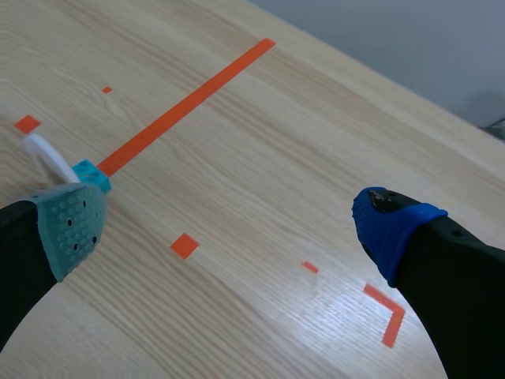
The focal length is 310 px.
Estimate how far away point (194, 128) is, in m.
0.354
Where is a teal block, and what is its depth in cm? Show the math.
Pixel: (92, 175)
Edge pixels: (77, 163), (108, 191)
Apparent size = sqrt((108 - 77)^2 + (191 - 163)^2) = 42 px
True size ≈ 3.9 cm
Distance from the camera = focal length * true size / apparent size = 310 * 3.9 / 42 = 28.8 cm
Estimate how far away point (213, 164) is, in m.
0.334
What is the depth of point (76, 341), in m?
0.232
